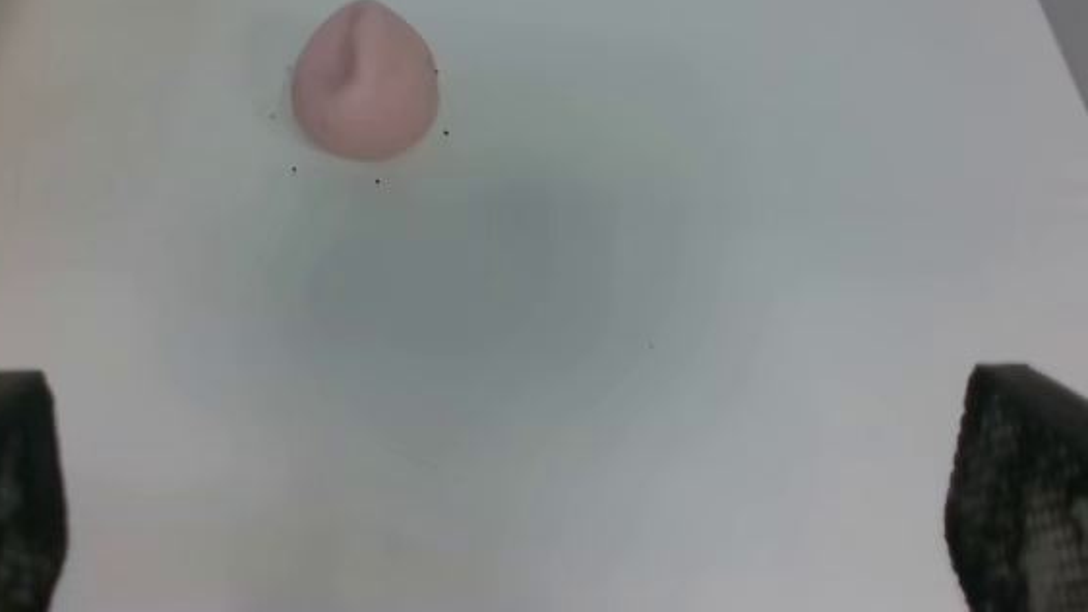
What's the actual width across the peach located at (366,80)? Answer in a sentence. I'd say 6.3 cm.
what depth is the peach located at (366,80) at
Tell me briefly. 47.1 cm, roughly.
